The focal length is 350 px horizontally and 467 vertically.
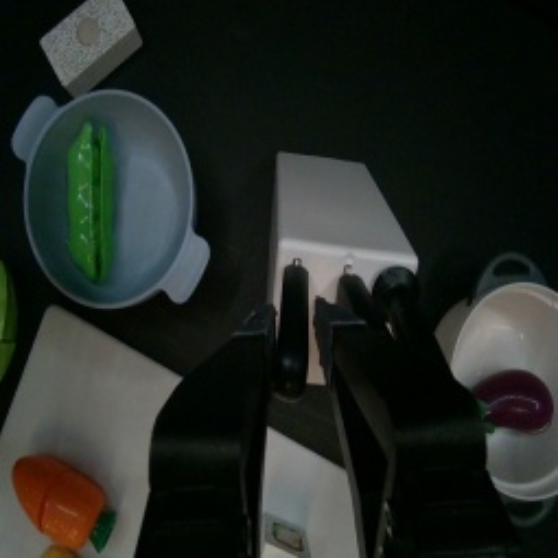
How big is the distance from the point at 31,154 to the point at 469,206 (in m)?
0.37

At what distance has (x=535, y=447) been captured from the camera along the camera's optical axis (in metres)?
0.28

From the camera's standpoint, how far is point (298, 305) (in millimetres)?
143

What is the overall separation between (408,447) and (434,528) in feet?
0.04

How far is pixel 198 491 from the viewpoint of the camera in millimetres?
70

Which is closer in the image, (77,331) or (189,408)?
(189,408)

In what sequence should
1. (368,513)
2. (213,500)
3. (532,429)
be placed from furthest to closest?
(532,429) → (368,513) → (213,500)

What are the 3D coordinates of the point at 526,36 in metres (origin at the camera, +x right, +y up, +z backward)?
(0.243, 0.179, -0.333)

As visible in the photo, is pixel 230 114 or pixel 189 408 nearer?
pixel 189 408

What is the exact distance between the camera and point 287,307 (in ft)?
0.47

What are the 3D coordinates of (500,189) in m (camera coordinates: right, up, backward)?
(0.209, 0.064, -0.321)

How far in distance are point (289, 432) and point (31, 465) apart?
0.667 feet

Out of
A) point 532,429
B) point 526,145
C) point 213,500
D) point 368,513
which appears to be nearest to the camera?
point 213,500

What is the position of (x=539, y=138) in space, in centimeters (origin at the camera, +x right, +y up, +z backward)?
(25.1, 10.1, -32.6)

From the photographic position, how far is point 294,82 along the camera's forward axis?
32.1 centimetres

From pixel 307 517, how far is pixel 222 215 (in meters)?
0.21

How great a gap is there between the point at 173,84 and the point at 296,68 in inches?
4.52

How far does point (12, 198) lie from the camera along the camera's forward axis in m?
0.30

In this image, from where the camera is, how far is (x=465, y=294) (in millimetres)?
312

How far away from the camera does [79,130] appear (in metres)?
0.27

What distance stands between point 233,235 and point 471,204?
0.22 meters

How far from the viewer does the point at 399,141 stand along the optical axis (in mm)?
321

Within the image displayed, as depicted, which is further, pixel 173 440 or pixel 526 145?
pixel 526 145
